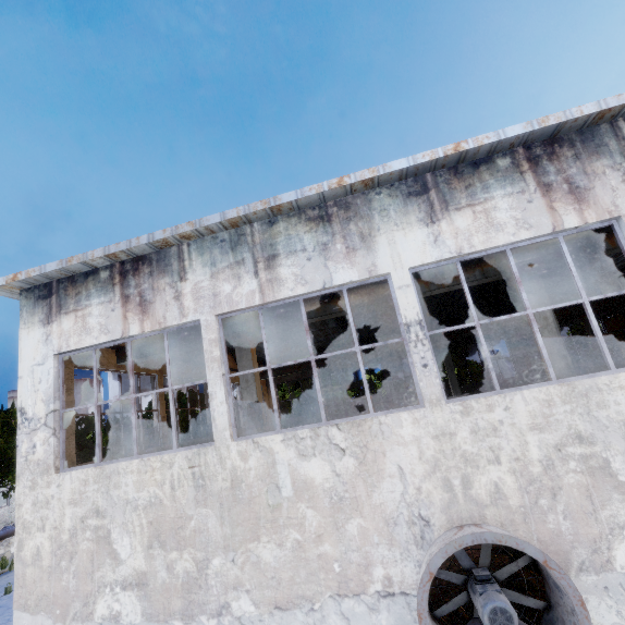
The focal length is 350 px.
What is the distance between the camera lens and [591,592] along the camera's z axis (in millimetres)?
5231

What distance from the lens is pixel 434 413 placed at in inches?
244

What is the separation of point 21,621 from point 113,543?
8.11 ft

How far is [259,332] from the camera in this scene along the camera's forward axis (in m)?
10.4

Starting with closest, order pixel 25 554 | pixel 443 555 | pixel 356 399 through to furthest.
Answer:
pixel 443 555, pixel 25 554, pixel 356 399

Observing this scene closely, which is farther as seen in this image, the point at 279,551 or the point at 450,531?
the point at 279,551

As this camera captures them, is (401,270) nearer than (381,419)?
No

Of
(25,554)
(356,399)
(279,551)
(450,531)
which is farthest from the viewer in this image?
(356,399)

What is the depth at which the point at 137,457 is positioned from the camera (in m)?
7.14

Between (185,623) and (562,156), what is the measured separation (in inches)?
439

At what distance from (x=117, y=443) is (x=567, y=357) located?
87.7 feet

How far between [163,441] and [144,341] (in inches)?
145

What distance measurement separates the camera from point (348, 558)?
5888 mm

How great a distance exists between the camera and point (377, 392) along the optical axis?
29.0 meters

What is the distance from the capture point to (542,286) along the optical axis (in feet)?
30.0

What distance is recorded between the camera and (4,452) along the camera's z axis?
66.3 feet

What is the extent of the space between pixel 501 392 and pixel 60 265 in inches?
381

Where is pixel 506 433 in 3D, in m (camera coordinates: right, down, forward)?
(3.26, 2.05, 5.92)

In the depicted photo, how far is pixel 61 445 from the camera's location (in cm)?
752

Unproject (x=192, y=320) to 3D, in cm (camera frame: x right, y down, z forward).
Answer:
(-263, 18, 750)

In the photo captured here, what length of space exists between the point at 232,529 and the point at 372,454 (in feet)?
9.76

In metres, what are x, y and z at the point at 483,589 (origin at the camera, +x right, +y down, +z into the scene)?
(2.55, 4.14, 5.16)

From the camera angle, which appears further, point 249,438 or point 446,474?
point 249,438
